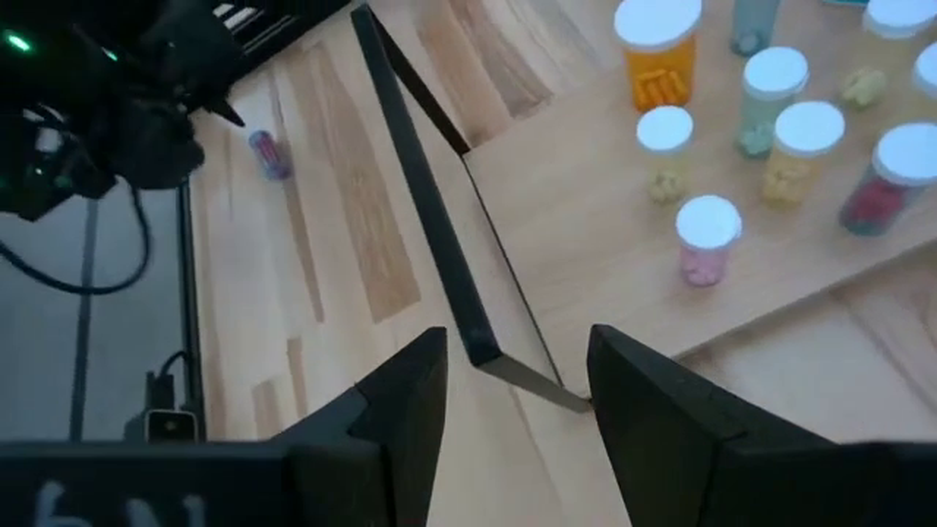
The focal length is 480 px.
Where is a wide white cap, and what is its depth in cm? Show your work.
Location: (655, 22)
Edge pixels: (615, 26), (696, 26)
Size in pixels = 696 − 615 = 81 px
Physical size ≈ 4.2 cm
Distance from the camera = focal length × physical size / size in pixels = 480 × 4.2 / 81 = 24.9 cm
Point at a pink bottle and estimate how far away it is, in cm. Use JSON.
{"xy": [707, 217], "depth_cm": 21.3}
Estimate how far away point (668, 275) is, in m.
0.271
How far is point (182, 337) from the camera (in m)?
0.472
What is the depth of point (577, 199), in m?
0.311
